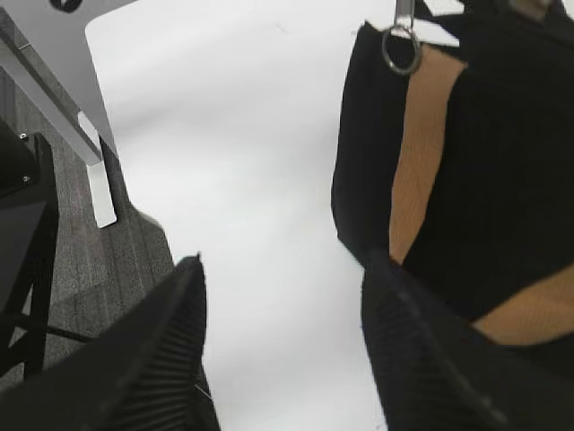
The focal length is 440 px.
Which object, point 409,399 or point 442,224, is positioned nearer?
point 409,399

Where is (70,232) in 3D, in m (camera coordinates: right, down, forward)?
(-0.731, 0.110, 1.482)

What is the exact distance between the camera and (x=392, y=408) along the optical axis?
0.321ft

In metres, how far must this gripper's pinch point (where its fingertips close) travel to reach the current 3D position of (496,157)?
0.14

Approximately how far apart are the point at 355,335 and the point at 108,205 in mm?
1320

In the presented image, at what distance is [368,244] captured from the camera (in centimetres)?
33.1

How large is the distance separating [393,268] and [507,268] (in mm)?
146

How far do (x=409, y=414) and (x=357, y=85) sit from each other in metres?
0.21

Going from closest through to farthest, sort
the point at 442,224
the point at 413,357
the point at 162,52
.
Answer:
the point at 413,357, the point at 442,224, the point at 162,52

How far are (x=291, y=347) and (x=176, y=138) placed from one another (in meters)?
0.27

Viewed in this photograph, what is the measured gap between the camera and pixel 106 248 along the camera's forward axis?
4.622 ft

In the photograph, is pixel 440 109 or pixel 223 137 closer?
pixel 440 109

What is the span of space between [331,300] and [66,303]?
1.23 m

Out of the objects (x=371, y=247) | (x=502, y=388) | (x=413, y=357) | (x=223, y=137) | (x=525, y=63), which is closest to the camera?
(x=502, y=388)

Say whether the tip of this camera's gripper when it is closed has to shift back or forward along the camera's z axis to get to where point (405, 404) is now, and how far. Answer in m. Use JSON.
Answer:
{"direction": "back", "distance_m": 0.033}

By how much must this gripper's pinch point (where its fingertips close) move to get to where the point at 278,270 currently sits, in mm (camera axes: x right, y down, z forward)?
(-8, 35, 251)

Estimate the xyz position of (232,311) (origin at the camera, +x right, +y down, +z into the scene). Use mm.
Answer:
(-46, 92, 361)

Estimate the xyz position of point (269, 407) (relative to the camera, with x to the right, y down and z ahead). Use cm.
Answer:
(-1.4, 14.5, 31.0)

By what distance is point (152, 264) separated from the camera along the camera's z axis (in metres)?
1.33

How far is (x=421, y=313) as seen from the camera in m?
0.09

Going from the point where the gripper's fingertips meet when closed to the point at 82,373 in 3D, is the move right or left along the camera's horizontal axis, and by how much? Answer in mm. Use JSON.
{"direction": "left", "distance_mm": 31}

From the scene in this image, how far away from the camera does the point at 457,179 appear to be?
0.768ft

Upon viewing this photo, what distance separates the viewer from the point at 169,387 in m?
0.09

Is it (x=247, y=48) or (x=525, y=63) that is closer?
(x=525, y=63)

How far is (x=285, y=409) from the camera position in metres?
0.31

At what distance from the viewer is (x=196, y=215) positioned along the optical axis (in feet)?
1.40

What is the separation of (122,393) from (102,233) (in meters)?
1.50
